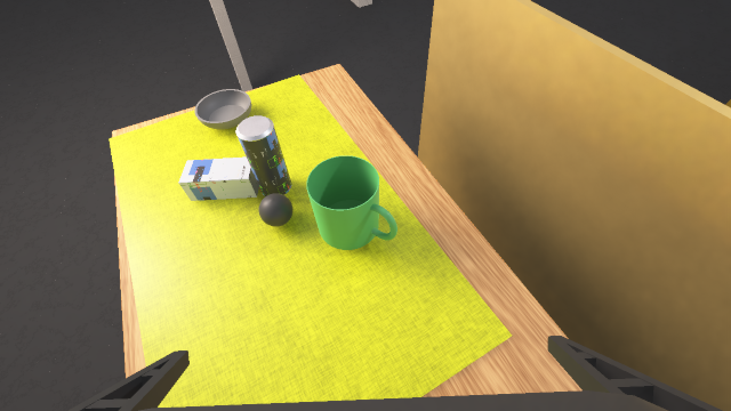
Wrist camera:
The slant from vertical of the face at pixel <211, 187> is 0 deg.
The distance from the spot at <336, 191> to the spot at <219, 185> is 0.188 metres.
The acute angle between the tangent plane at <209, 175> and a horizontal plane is 2 deg.
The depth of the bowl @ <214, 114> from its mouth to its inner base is 0.026 metres.
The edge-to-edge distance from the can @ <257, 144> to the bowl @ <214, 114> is 0.148 metres.
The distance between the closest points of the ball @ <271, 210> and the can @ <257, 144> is 0.017 metres.
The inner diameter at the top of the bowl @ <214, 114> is 0.101 metres.
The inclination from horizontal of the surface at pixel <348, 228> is 89 deg.
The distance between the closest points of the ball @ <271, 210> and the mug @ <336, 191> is 0.038 metres.
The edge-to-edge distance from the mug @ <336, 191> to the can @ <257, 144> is 0.073 metres.
